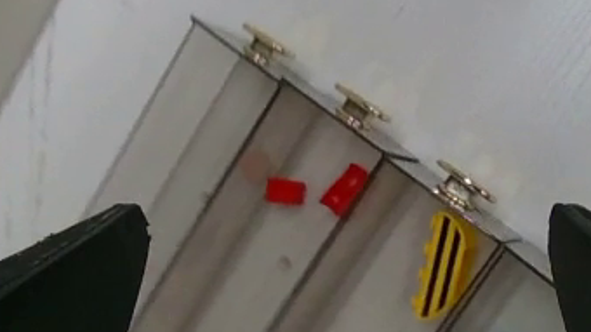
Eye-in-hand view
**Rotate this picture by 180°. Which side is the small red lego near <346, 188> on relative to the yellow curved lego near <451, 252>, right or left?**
right

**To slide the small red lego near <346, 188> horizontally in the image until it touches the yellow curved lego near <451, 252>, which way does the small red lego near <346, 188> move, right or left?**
right

